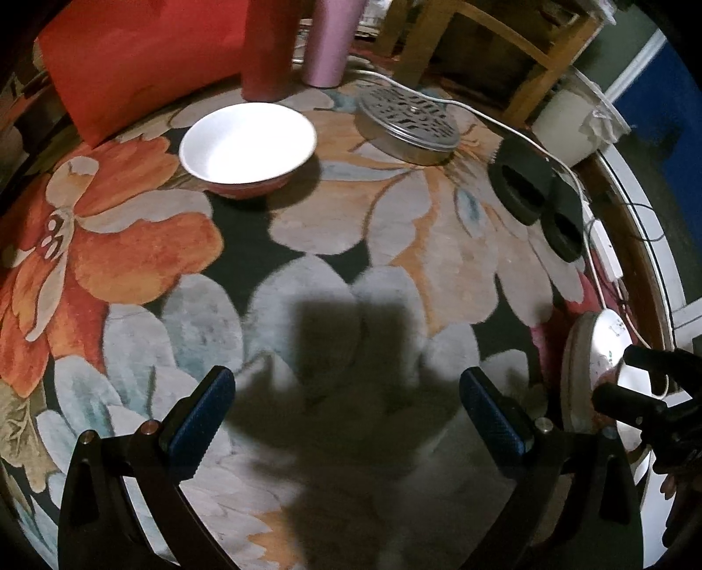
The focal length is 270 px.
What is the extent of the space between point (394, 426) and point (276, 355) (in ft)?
0.326

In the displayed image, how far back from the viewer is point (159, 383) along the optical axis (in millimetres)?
145

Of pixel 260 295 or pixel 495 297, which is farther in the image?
pixel 495 297

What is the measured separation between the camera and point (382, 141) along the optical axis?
265 mm

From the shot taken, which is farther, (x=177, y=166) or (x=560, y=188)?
(x=560, y=188)

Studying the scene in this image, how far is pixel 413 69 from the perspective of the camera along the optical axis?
12.59 inches

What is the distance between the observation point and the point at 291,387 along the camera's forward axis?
171 millimetres

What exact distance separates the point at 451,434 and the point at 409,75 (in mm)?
496

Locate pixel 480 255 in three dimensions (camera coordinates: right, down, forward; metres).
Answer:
(0.137, -0.038, 0.258)

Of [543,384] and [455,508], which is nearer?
[455,508]

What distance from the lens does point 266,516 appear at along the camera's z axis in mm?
131

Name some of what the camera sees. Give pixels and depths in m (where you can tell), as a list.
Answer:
- red tumbler [267,48]
- red-sided bowl [247,146]: 0.209 m
- patterned plate [588,350]
- perforated metal tin [407,125]: 0.252 m
- floral rug [306,245]: 0.211 m

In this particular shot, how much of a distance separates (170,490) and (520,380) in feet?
0.921

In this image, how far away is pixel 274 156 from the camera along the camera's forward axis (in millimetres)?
208

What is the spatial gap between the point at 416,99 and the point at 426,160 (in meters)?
0.112

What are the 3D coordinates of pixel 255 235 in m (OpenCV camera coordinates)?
(-0.075, -0.045, 0.202)

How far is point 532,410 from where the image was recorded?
0.692ft

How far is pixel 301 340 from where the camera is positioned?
0.604ft
